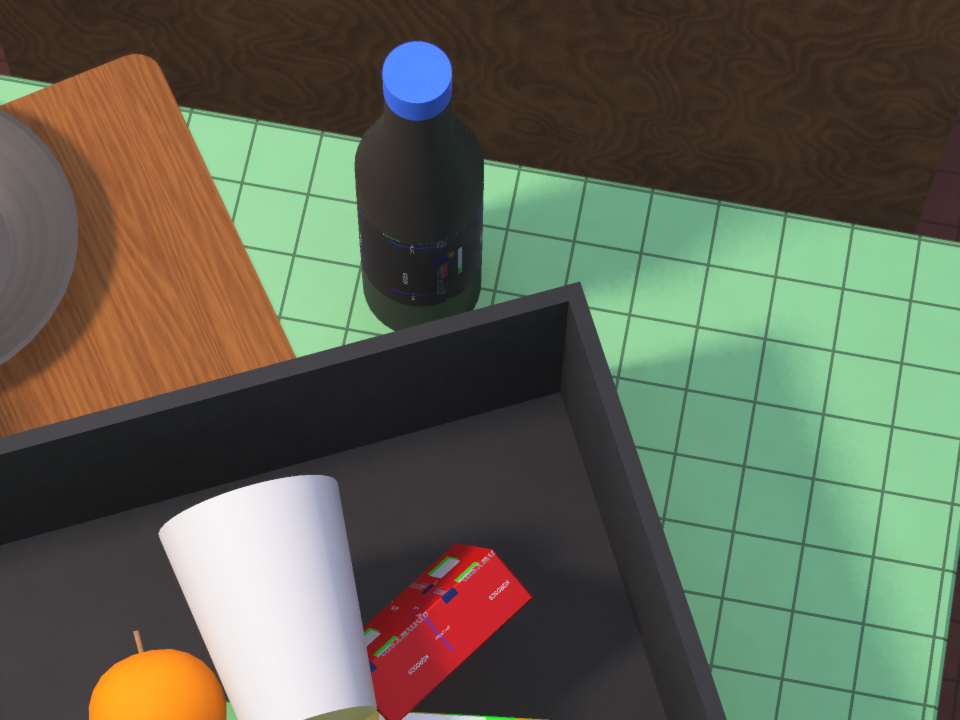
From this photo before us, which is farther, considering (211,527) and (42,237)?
(42,237)

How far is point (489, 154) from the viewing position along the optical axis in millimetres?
2233

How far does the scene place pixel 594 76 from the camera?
2.084 metres

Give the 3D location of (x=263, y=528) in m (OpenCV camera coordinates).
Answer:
(-0.094, 0.073, 1.292)

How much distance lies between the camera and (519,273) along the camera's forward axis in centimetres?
150.0

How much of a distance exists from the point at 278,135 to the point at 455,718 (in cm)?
34.6

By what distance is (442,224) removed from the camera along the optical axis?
4.475 ft

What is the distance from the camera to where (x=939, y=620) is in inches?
56.48

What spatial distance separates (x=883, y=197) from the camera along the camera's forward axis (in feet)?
7.135

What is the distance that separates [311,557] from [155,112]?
0.331 meters

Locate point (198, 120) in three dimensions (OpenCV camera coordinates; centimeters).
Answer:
(-14.5, -12.4, 153.0)

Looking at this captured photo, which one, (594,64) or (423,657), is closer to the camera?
(423,657)

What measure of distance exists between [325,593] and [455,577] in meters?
0.085

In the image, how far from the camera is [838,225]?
1512 millimetres

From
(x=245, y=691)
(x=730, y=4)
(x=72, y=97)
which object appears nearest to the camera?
(x=245, y=691)

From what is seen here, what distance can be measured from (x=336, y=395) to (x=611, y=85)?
0.752 meters

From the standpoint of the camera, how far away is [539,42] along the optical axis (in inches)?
80.81
